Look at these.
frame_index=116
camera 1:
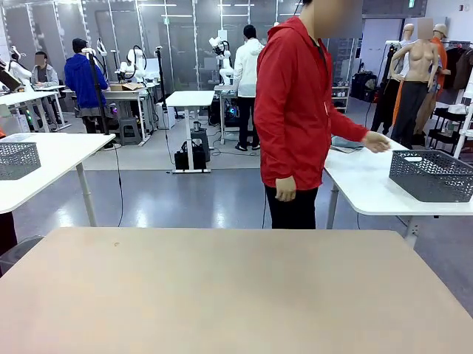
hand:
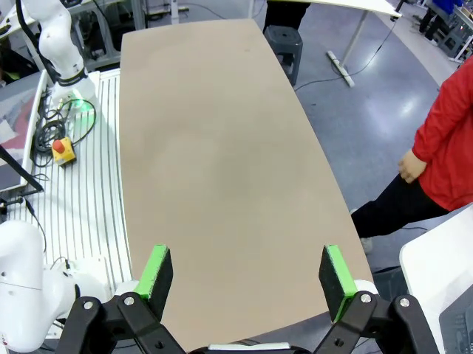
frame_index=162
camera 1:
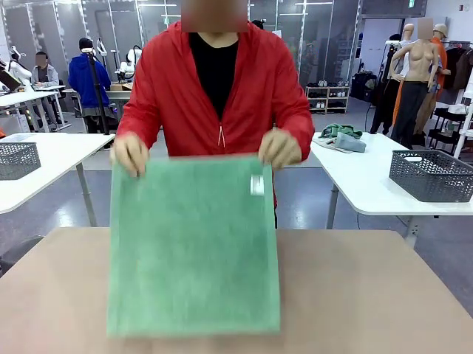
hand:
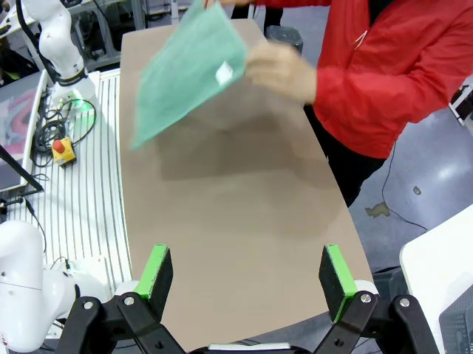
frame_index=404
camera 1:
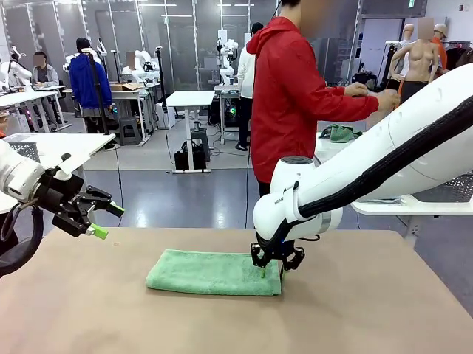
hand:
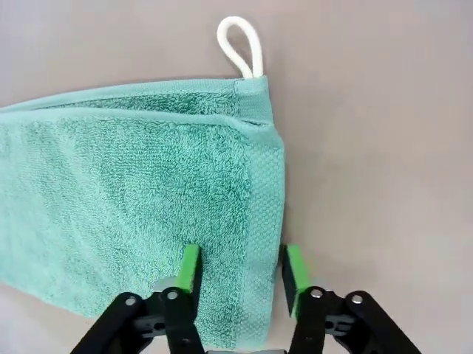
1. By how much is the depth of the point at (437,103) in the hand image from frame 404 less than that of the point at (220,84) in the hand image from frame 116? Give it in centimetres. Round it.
75 centimetres
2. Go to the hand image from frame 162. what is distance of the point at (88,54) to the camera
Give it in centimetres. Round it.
195 centimetres
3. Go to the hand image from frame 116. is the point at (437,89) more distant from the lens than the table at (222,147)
yes
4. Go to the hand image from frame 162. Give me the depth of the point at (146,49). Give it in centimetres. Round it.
93 centimetres
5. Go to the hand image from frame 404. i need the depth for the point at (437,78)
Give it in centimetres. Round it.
11 centimetres
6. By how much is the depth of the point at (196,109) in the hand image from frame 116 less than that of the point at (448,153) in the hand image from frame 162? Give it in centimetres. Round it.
125 centimetres
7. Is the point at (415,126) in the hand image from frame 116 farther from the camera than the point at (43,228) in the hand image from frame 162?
yes
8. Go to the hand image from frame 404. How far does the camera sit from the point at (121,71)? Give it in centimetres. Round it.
13 centimetres
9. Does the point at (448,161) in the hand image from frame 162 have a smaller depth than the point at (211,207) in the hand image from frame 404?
no
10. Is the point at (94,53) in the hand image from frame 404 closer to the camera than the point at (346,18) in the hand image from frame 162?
yes
